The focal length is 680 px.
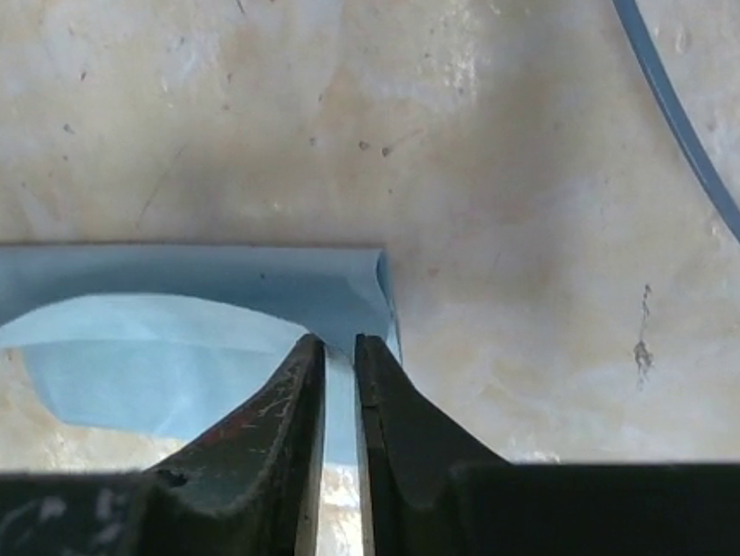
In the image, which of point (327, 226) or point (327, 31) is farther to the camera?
point (327, 226)

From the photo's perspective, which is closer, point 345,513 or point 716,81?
point 716,81

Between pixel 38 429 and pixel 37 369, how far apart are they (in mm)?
32

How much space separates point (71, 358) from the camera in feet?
0.705

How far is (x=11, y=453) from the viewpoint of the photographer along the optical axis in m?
0.255

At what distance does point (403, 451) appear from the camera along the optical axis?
0.084 meters

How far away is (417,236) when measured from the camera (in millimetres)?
162

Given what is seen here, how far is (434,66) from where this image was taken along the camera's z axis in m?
0.143

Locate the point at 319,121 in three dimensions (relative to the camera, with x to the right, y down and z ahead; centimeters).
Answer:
(-1.2, -3.7, 15.7)

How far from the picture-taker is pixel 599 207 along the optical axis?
0.474ft

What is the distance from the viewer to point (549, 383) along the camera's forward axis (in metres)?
0.167

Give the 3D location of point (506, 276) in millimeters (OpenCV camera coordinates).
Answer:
(32, -1, 158)

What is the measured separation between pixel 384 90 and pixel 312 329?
0.213 feet

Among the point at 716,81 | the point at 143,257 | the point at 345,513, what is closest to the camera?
the point at 716,81

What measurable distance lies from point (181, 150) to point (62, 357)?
8.8cm

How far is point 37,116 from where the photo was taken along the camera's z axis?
0.184 m

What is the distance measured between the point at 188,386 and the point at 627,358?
0.124 metres

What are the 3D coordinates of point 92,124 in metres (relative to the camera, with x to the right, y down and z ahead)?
(-0.075, -0.041, 0.179)

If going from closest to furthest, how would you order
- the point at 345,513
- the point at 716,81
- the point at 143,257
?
the point at 716,81
the point at 143,257
the point at 345,513

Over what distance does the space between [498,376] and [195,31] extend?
0.367ft

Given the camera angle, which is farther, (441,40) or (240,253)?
(240,253)

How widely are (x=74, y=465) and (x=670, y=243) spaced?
0.700 feet

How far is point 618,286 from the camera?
15.1 centimetres
